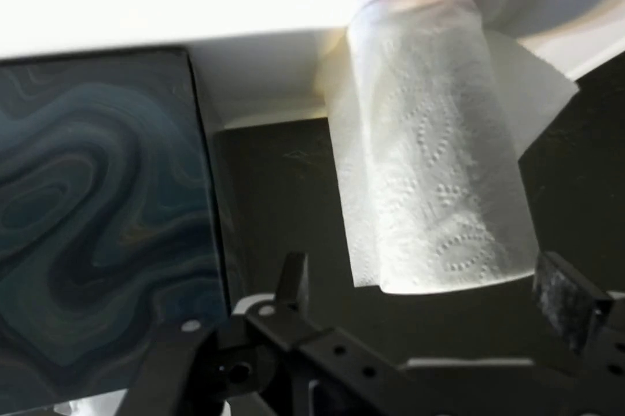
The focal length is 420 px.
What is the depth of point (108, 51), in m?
0.17
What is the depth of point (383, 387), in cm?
7.9
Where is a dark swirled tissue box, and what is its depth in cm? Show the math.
Location: (96, 249)
Edge pixels: (74, 57), (102, 391)
Size in the image = √((102 − 74)² + (391 − 57)²) = 335 px
Real size ≈ 12.6 cm
Depth = focal length × real size ÷ size in the image = 420 × 12.6 ÷ 335 = 15.8 cm
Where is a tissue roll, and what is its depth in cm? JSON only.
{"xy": [438, 223], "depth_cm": 15.5}
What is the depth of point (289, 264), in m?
0.14
